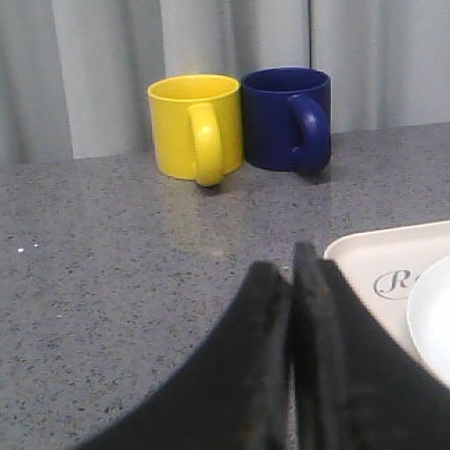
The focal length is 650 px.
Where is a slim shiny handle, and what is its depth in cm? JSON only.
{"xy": [201, 113], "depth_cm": 57.9}
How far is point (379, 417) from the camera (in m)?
0.069
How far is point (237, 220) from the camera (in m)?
0.539
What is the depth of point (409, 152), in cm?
66.3
